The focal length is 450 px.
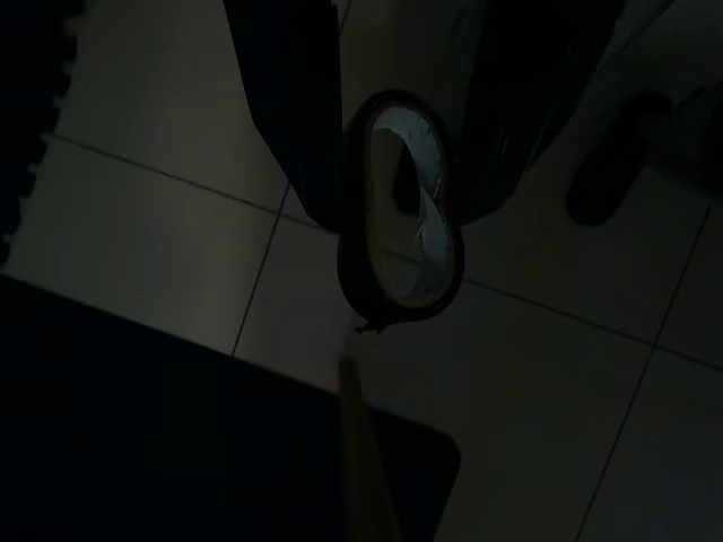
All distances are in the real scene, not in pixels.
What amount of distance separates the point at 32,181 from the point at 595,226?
0.87 meters

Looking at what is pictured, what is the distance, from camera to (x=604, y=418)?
683mm

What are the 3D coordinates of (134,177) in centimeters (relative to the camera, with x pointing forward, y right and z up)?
(69.4, -35.2, 16.1)

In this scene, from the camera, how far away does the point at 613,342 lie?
67.2 cm

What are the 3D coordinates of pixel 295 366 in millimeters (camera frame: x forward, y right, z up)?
(705, -103, -134)

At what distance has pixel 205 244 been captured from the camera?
696mm

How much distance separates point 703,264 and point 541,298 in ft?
0.78

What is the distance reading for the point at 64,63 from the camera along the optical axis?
26.88 inches

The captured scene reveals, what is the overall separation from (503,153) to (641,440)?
773 millimetres

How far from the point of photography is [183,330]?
710mm

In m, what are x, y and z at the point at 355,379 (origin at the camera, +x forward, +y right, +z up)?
(0.638, -0.008, -0.140)

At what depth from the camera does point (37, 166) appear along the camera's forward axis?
0.70 meters

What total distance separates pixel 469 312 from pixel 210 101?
50.6 centimetres

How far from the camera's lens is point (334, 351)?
69.8cm

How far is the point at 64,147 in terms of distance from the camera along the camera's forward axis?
0.70m

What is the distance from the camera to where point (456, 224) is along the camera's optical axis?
96 millimetres

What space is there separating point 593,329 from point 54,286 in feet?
2.79

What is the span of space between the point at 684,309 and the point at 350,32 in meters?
0.64
